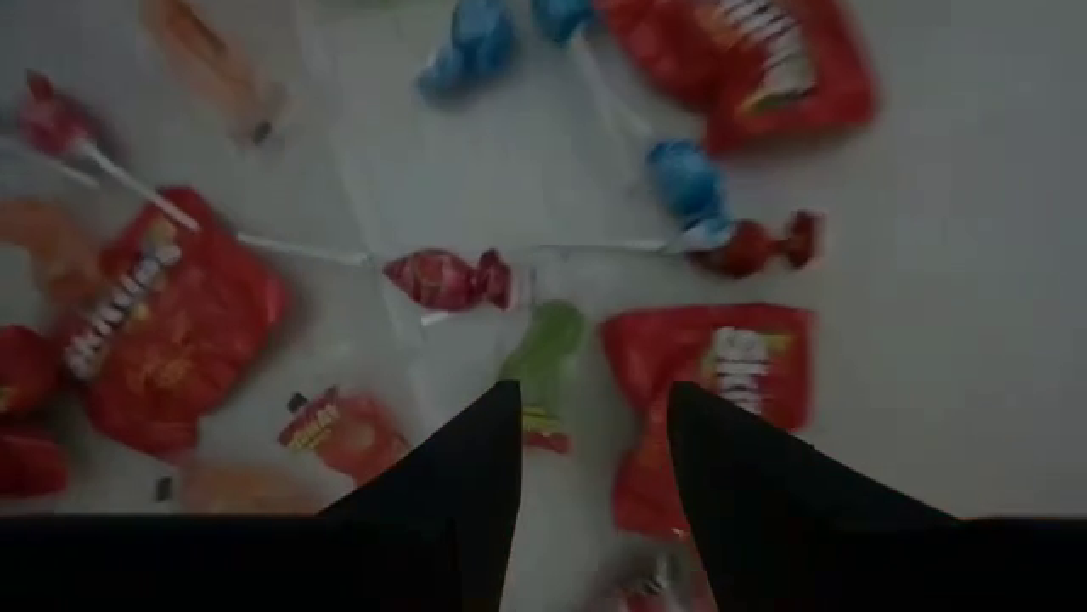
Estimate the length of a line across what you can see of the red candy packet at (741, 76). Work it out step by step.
True size ≈ 7.0 cm
Edges: (646, 76), (868, 76)
Size in pixels = 868 - 646 = 222 px
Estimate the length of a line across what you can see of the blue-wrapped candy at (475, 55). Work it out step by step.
True size ≈ 2.0 cm
Edges: (449, 41), (504, 71)
Size in pixels = √((504 - 449)² + (71 - 41)²) = 63 px
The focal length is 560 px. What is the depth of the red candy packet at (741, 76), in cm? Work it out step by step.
Depth = focal length · true size / size in pixels = 560 · 7.0 / 222 = 17.7 cm
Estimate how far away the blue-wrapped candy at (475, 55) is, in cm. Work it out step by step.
Depth = focal length · true size / size in pixels = 560 · 2.0 / 63 = 17.8 cm
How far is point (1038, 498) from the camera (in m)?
0.169
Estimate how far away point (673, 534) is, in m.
0.163
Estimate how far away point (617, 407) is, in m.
0.182
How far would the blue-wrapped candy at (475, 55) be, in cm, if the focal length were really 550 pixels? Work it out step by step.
Depth = focal length · true size / size in pixels = 550 · 2.0 / 63 = 17.5 cm
